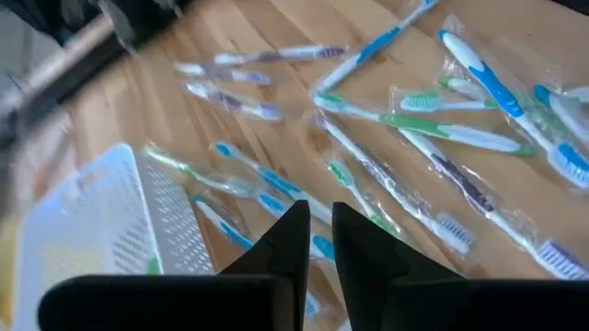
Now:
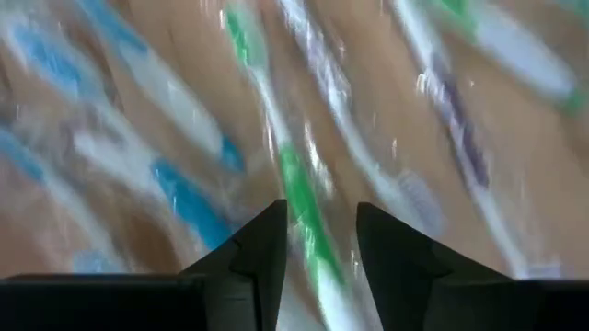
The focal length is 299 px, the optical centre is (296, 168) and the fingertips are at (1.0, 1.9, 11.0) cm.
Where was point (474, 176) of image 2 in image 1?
[482, 206]
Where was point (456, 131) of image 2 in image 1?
[458, 182]
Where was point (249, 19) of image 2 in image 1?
[341, 165]
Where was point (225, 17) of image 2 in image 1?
[331, 168]
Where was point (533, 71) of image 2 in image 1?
[489, 145]
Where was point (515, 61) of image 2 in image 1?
[476, 143]
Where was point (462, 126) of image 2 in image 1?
[462, 181]
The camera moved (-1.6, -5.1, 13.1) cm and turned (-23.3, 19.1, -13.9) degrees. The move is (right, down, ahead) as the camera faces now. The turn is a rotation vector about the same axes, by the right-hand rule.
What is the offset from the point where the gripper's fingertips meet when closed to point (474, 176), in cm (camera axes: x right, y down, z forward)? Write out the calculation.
In image 1: (482, 206)
Lens distortion: small
With the camera's turn undone = (482, 206) rotated by (23.3, -19.1, 13.9) degrees = (366, 113)
Parallax in x = 366 - 474 = -108 px
Pixels from centre = 366 - 296 = 70 px
Depth = (focal length · move right - pixels from centre · move ahead) / parallax = (299 · (-1.6) - 70 · 13.1) / (-108) = (-478.4 - 917) / (-108) = -1395.4 / (-108) = 12.9 cm
Right of the camera = (x - centre x) · depth / focal length = (474 - 296) · 12.9 / 299 = 7.7 cm
Down from the camera = (y - centre y) · depth / focal length = (176 - 168) · 12.9 / 299 = 0.3 cm
From the fingertips = (right, down, depth) - fingertips = (7.7, 0.3, 12.9) - (1.0, 1.9, 11.0) = (6.7, -1.6, 1.9) cm
Between the fingers? no
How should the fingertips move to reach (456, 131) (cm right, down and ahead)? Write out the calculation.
In image 1: (458, 182)
Lens distortion: small
With the camera's turn undone = (458, 182) rotated by (23.3, -19.1, 13.9) degrees = (356, 87)
Parallax in x = 356 - 456 = -100 px
Pixels from centre = 356 - 296 = 60 px
Depth = (focal length · move right - pixels from centre · move ahead) / parallax = (299 · (-1.6) - 60 · 13.1) / (-100) = (-478.4 - 786) / (-100) = -1264.4 / (-100) = 12.6 cm
Right of the camera = (x - centre x) · depth / focal length = (456 - 296) · 12.6 / 299 = 6.7 cm
Down from the camera = (y - centre y) · depth / focal length = (131 - 168) · 12.6 / 299 = -1.6 cm
From the fingertips = (right, down, depth) - fingertips = (6.7, -1.6, 12.6) - (1.0, 1.9, 11.0) = (5.7, -3.5, 1.6) cm
Between the fingers? no
